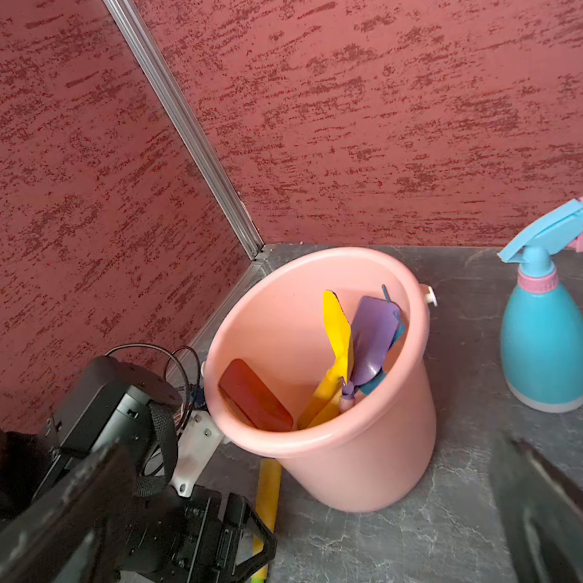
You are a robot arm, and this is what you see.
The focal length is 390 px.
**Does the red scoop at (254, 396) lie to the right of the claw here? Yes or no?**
no

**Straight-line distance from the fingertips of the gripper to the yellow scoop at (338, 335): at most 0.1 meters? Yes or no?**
no

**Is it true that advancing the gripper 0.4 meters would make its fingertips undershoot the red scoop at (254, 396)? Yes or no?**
no

